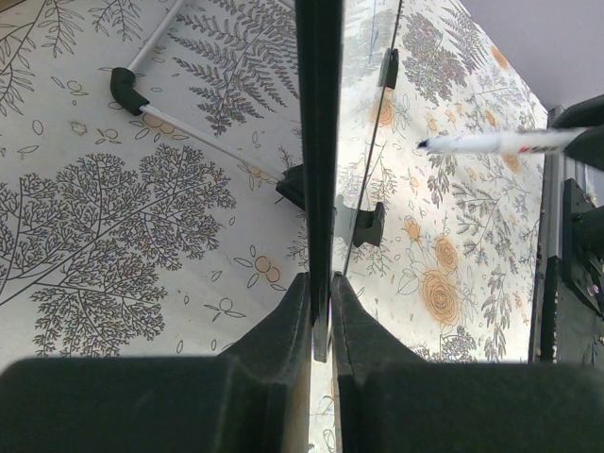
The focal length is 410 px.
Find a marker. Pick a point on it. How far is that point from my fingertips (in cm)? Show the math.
Where the fingertips would meet: at (323, 282), depth ≈ 14.9 cm
Marker: at (540, 141), depth ≈ 16.4 cm
Forward = object depth - fingertip depth = 16.4 - 14.9 = 1.5 cm
Right of the fingertips ≈ 8.8 cm
Down from the fingertips ≈ -5.5 cm
Distance = √(forward² + right² + down²) = √(1.5² + 8.8² + (-5.5)²) = 10.5 cm
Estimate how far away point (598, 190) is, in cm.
63.6
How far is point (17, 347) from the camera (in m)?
0.144
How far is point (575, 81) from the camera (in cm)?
66.6
